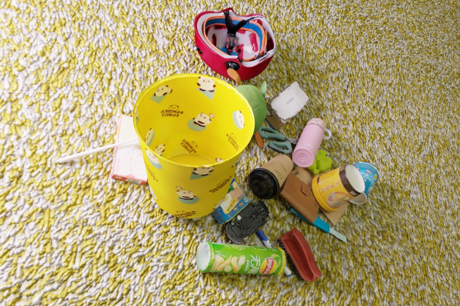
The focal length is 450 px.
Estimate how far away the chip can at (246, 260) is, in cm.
106.8
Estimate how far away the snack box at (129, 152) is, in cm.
103.0
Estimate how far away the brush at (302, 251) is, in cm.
117.9
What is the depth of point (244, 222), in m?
1.114
